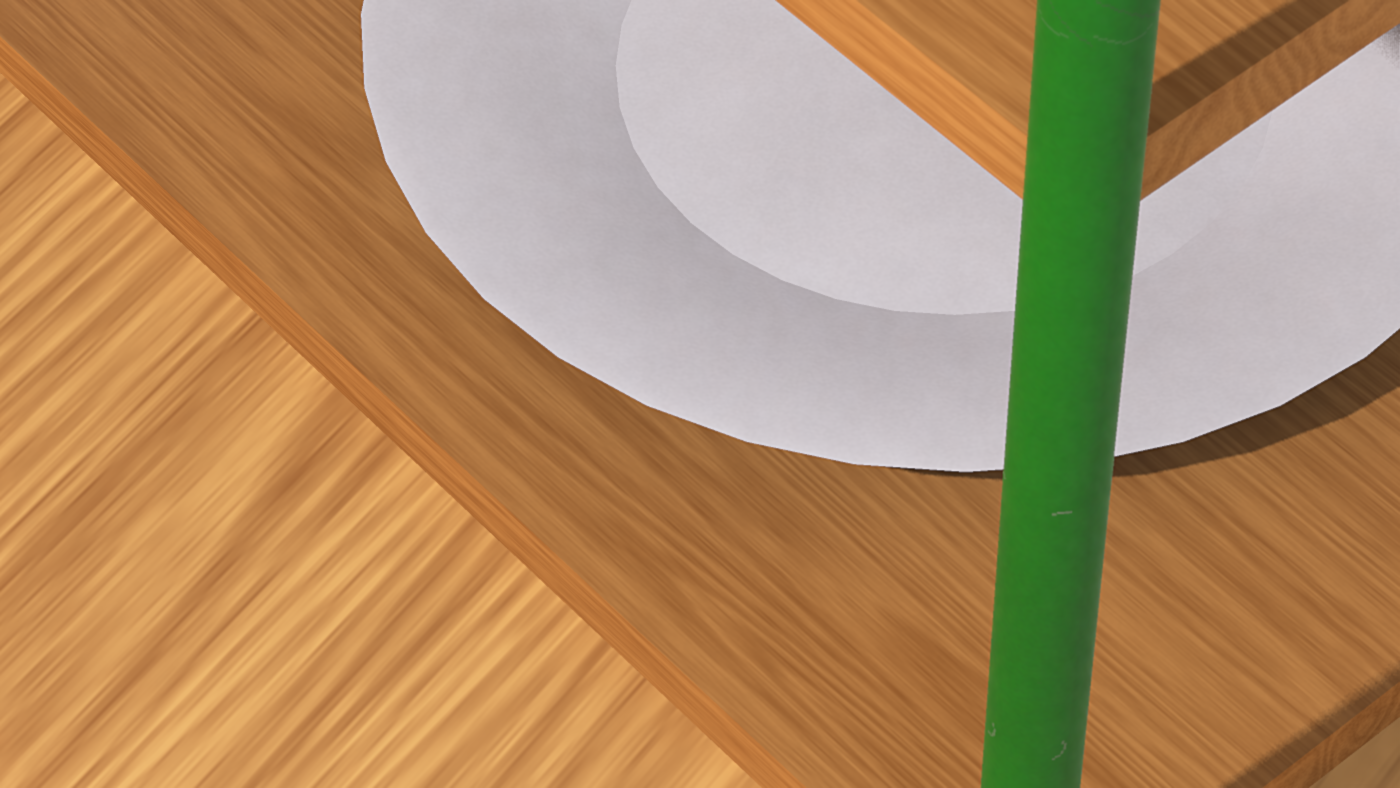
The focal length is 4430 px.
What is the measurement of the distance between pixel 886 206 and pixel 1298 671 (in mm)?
106

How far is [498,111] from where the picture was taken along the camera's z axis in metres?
0.706

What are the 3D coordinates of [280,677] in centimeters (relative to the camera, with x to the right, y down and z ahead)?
(-6.3, 4.2, 66.3)

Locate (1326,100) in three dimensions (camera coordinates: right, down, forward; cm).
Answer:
(10.1, -4.7, 71.2)

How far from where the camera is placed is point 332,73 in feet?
2.389

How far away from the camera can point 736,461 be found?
675 mm

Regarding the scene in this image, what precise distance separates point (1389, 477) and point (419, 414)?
0.487 ft

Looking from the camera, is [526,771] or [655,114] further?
[655,114]

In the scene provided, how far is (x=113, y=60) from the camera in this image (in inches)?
28.76

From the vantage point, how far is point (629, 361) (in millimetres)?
668

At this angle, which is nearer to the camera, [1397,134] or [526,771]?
[526,771]

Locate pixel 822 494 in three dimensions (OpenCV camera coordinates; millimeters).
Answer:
(19, 15, 671)

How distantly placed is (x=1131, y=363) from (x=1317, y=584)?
0.044 m

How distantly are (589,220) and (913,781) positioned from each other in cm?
11.1

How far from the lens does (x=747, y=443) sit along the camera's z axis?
26.67 inches

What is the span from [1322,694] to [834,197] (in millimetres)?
118

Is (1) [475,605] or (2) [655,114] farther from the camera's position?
(2) [655,114]

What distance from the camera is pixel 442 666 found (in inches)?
26.14

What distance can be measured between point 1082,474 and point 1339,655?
0.471 feet

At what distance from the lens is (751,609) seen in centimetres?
65.7

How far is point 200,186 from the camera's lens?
712mm
